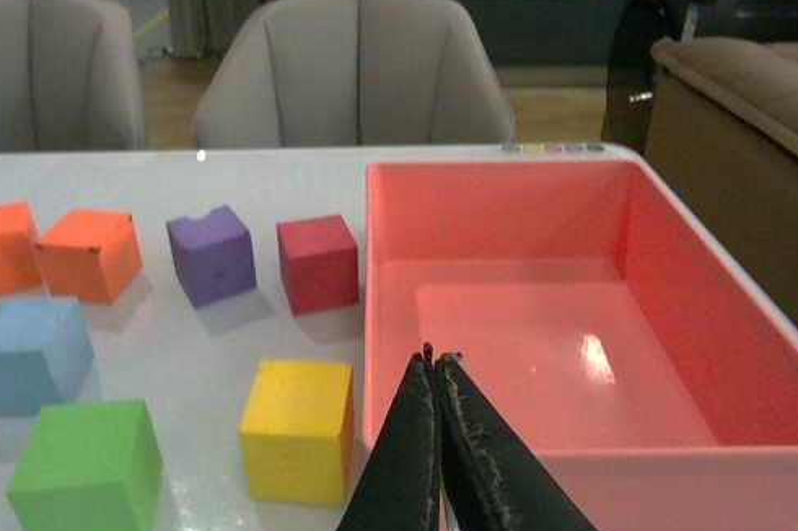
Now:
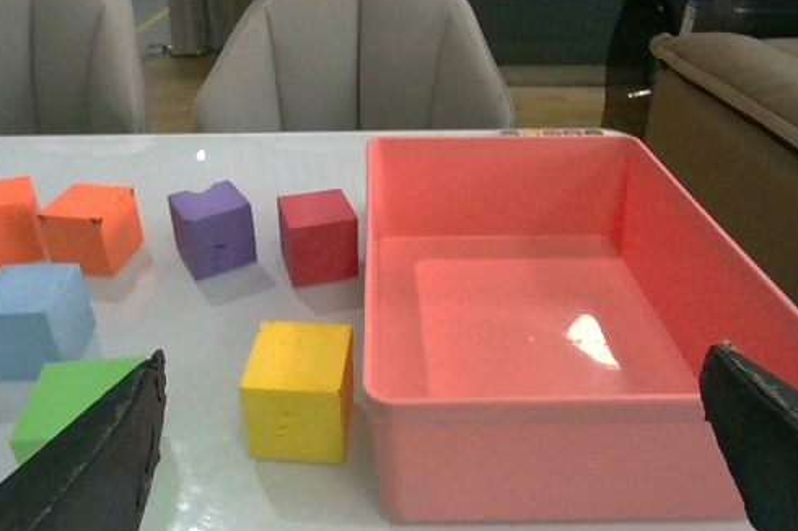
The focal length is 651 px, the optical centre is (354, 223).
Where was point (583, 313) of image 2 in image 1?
[587, 341]
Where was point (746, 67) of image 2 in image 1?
[749, 74]
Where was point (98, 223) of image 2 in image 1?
[96, 253]
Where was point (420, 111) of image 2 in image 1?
[421, 124]
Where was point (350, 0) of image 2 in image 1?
[350, 12]
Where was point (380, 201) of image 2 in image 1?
[380, 226]
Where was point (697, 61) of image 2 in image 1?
[700, 67]
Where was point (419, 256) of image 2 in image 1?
[420, 281]
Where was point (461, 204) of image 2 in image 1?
[462, 228]
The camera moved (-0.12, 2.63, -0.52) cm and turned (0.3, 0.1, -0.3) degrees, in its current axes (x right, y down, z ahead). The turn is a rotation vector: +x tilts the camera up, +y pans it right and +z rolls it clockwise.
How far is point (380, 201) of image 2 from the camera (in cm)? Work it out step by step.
Same point in image 1: (380, 226)
Lens distortion: small
With the camera's turn undone = (380, 226) rotated by (-0.3, -0.1, 0.3) degrees = (379, 230)
Parallax in y = 230 - 201 = 29 px
Pixels from centre = 230 - 223 = 7 px
Depth = (focal length * move down - pixels from centre * move ahead) / parallax = (651 * 2.63 - 7 * (-0.52)) / 29 = (1712.13 - (-3.64)) / 29 = 1715.77 / 29 = 59.2 cm
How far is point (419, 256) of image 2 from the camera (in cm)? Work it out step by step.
Same point in image 1: (420, 281)
Lens distortion: small
With the camera's turn undone = (420, 281) rotated by (-0.3, -0.1, 0.3) degrees = (419, 285)
Parallax in y = 285 - 256 = 29 px
Pixels from centre = 285 - 223 = 62 px
Depth = (focal length * move down - pixels from centre * move ahead) / parallax = (651 * 2.63 - 62 * (-0.52)) / 29 = (1712.13 - (-32.24)) / 29 = 1744.37 / 29 = 60.2 cm
